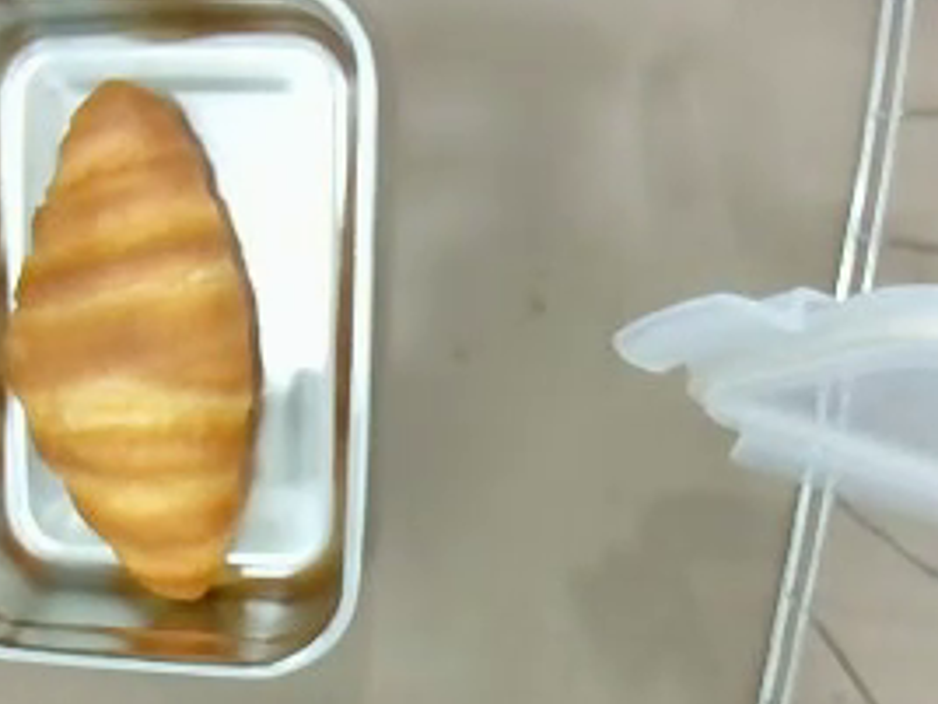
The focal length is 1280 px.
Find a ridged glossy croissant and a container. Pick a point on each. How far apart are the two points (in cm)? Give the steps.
Ridged glossy croissant: at (134, 366), depth ≈ 32.9 cm
Container: at (257, 50), depth ≈ 35.1 cm
Gap across the image ≈ 9.8 cm
Depth gap = 35.1 - 32.9 = 2.2 cm
Straight-line distance = √(gap across the image² + depth gap²) = √(9.8² + 2.2²) = 10.0 cm
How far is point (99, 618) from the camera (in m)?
0.385
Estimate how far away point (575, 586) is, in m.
0.387
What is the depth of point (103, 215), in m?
0.330
